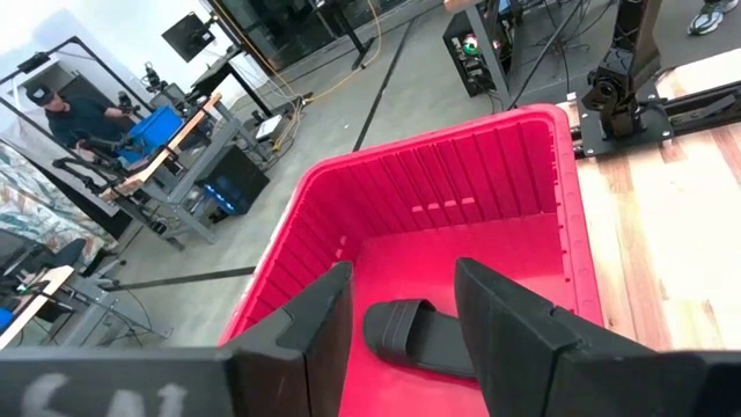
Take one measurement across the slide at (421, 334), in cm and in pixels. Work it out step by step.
Physical span ≈ 8.6 cm
Edges: (415, 367), (429, 301)
Span in the image = √((429 − 415)² + (367 − 301)²) = 67 px
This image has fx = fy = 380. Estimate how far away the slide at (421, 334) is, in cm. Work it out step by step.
Distance from the camera = focal length × physical span ÷ span in the image = 380 × 8.6 ÷ 67 = 48.8 cm
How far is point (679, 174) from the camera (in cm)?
56.9
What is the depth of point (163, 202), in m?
3.015
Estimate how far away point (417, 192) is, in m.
0.669
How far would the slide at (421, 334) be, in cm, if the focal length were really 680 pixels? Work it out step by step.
Distance from the camera = focal length × physical span ÷ span in the image = 680 × 8.6 ÷ 67 = 87.3 cm
